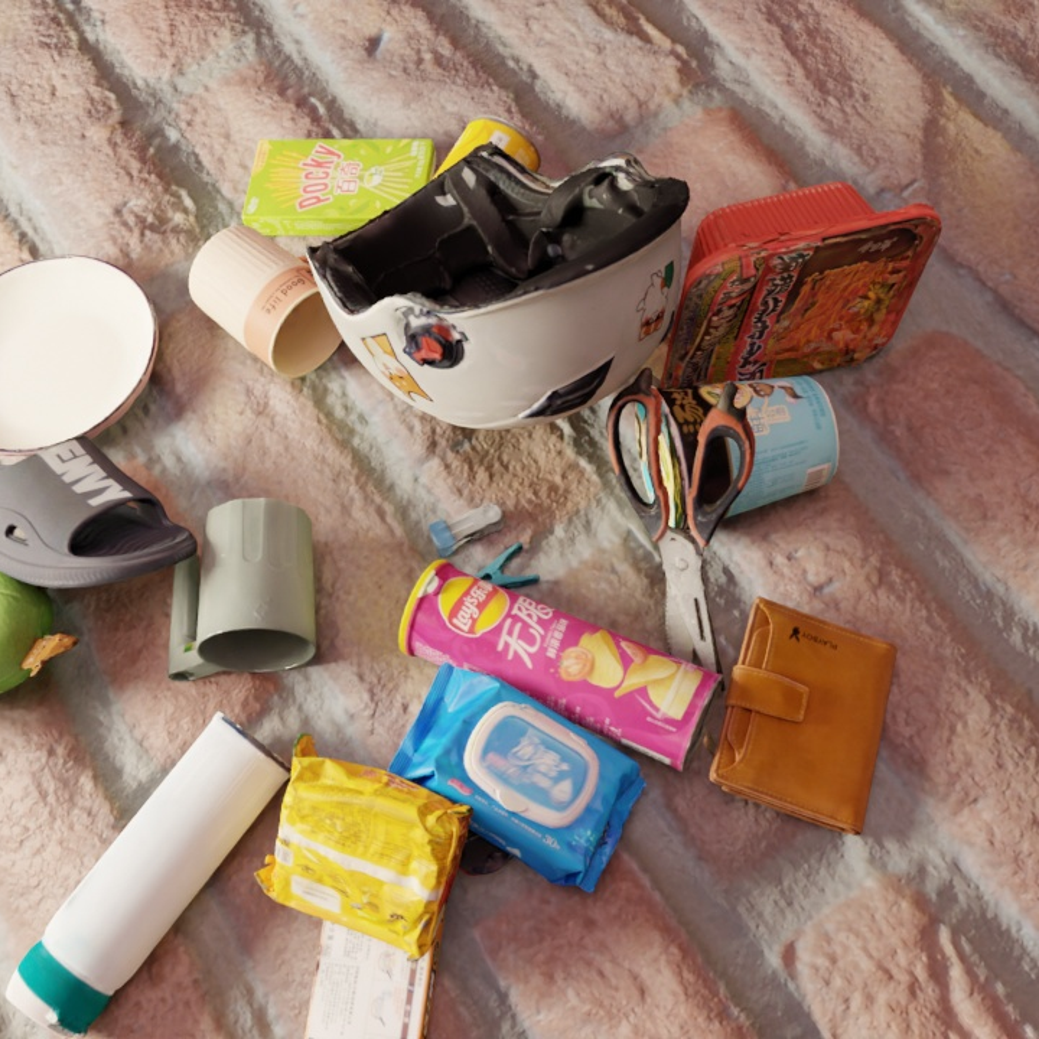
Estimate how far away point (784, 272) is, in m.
0.892
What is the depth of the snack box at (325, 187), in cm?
112.6
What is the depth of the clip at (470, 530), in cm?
97.9
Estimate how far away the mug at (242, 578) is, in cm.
95.5
